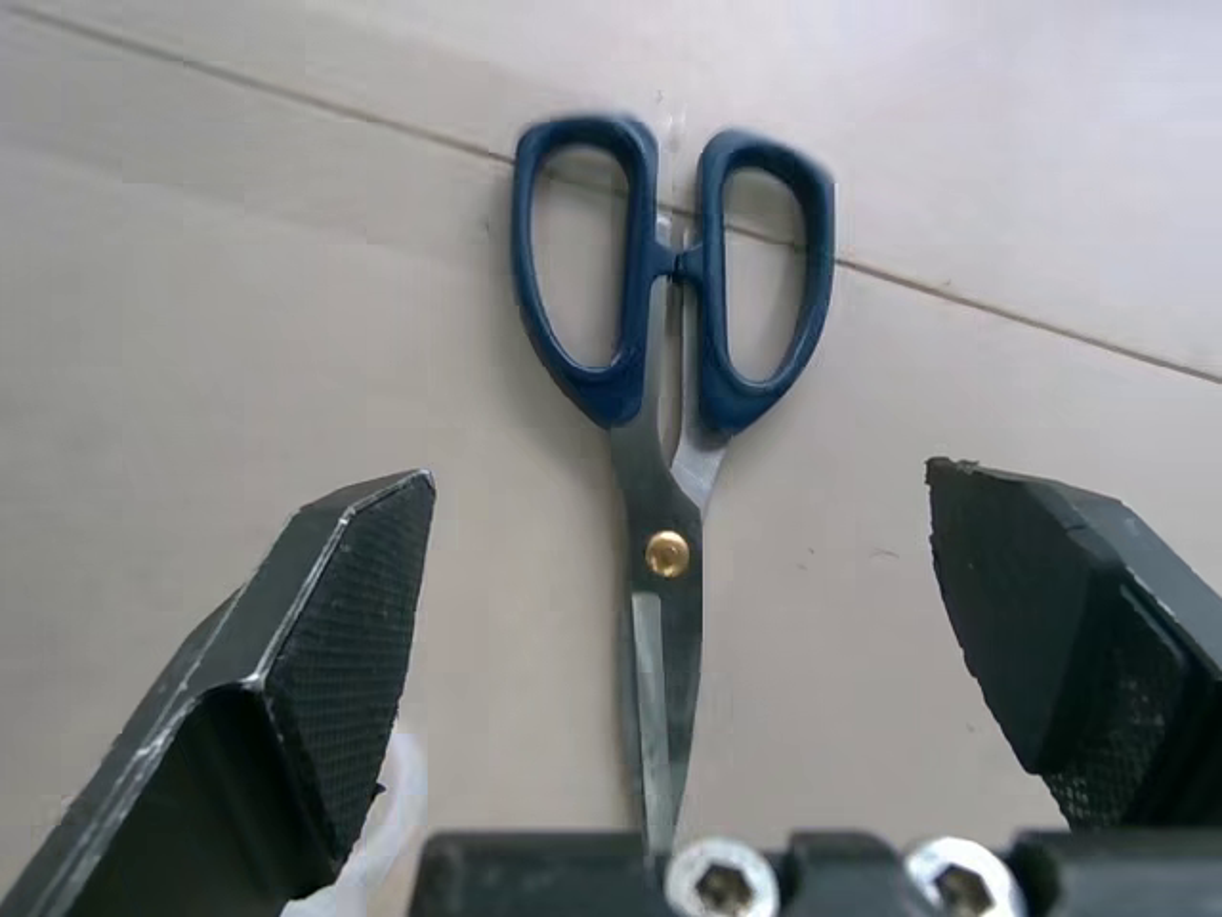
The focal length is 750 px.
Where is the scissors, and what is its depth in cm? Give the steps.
Position in the image: (663, 491)
Endpoints: (672, 247), (672, 839)
Apparent size = 839 − 247 = 592 px
Physical size ≈ 13.7 cm
Distance = focal length × physical size ÷ apparent size = 750 × 13.7 ÷ 592 = 17.4 cm
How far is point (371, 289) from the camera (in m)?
0.177
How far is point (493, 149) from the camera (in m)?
0.191
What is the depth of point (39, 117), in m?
0.171
